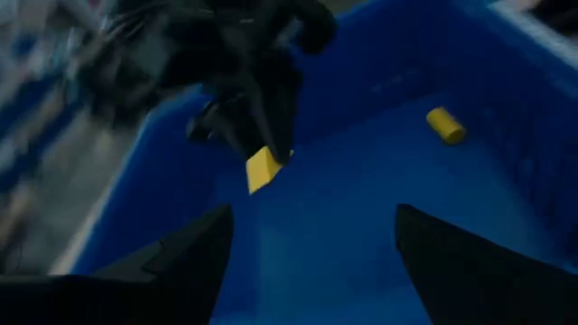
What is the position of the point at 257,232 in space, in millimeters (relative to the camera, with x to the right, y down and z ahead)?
(-59, 121, 524)

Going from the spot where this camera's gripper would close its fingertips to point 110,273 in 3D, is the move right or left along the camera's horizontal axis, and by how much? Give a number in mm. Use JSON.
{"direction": "left", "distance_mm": 47}

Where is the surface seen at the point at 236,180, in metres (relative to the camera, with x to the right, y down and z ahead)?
(-0.120, 0.033, 0.642)

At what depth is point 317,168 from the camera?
1.800 feet

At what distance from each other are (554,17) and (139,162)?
2.451ft

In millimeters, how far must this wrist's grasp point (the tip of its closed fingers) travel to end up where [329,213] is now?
375

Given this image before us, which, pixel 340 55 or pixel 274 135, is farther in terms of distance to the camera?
pixel 340 55

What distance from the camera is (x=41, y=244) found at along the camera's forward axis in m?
1.916

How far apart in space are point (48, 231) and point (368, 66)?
2.448 meters

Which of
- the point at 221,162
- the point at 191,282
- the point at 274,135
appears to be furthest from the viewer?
the point at 221,162

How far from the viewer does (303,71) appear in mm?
480

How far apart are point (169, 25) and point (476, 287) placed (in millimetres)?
246

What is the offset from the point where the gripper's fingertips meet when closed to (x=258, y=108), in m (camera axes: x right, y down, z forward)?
(-0.036, -0.064, 0.126)

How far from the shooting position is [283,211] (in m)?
0.526

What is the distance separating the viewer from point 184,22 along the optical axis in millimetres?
222

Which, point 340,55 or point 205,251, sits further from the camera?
point 340,55

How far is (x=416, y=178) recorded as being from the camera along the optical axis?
44.0 cm

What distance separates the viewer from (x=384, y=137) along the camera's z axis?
517mm

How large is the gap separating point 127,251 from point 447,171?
48.6cm

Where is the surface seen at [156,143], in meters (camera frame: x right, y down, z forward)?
(-0.255, -0.040, 0.553)

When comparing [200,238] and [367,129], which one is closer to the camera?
[200,238]

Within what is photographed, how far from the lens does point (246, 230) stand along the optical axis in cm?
54.0

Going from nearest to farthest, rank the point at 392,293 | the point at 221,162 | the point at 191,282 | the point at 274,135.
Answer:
1. the point at 191,282
2. the point at 274,135
3. the point at 392,293
4. the point at 221,162

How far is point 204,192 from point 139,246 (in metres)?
0.193

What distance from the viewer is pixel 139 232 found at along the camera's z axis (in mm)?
459

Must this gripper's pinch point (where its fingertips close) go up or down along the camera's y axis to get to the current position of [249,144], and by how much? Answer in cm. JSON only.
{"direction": "up", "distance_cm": 3.8}

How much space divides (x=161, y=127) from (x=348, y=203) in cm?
38.4
